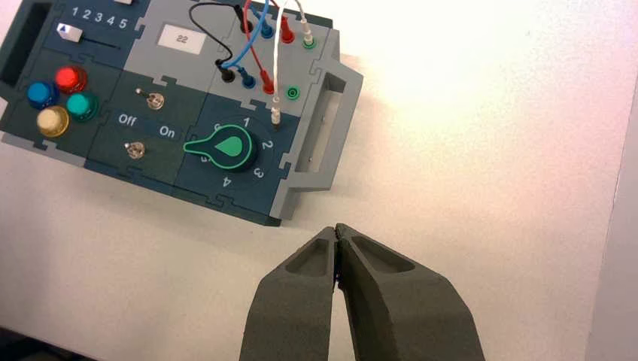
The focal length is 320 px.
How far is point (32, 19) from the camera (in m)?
0.357
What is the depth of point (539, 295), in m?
0.355
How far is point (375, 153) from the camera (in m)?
0.391
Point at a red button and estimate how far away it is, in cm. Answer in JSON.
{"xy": [71, 74], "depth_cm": 32.9}
